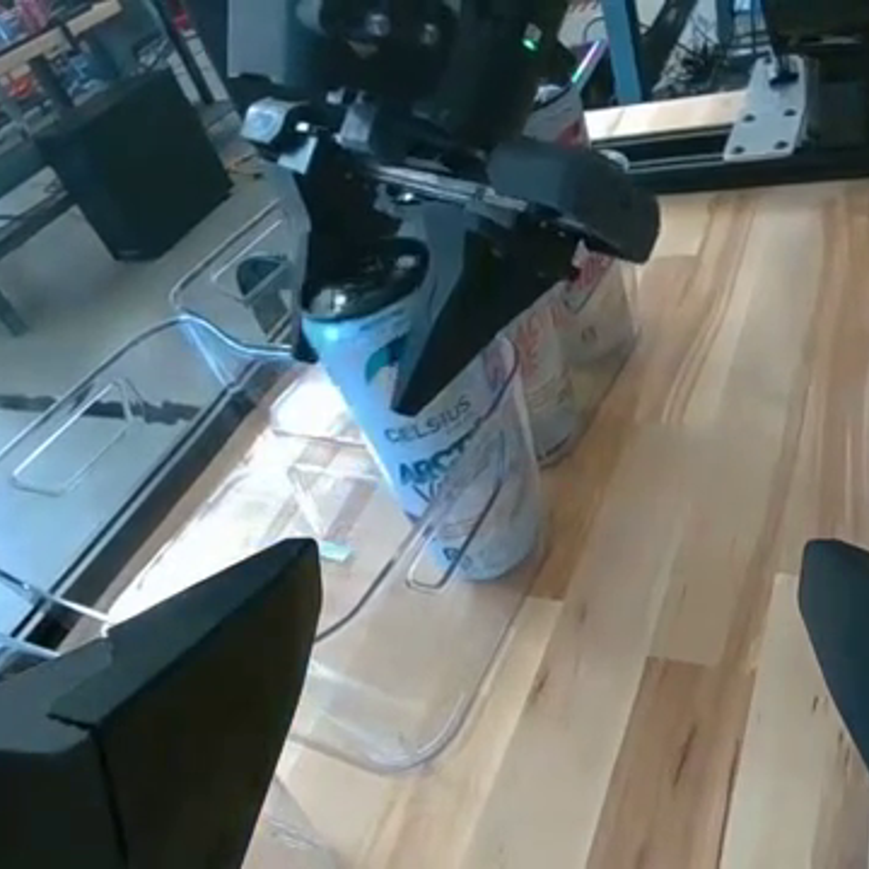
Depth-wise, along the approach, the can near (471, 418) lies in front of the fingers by 0.20 metres.
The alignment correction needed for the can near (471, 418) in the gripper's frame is 0.02 metres to the left and 0.04 metres down.
